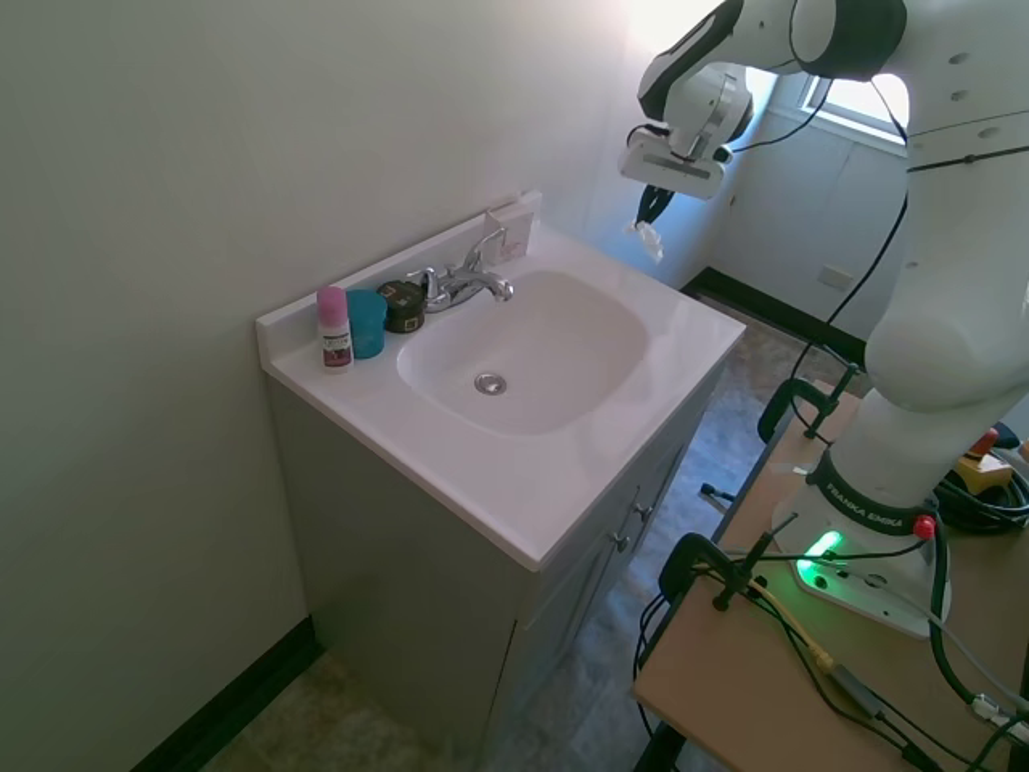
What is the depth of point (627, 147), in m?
1.114
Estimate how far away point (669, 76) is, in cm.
91.1
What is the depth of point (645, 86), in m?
0.965
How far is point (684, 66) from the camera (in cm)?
87.9
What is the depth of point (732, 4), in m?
0.796
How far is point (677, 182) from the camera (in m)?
1.162
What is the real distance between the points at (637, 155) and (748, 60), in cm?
31.7
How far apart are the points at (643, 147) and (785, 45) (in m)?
0.363
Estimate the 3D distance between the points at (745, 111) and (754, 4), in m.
0.200
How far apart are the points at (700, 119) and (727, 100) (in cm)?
4.6
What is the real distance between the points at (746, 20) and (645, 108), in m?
0.213
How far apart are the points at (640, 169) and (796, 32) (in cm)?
41.0
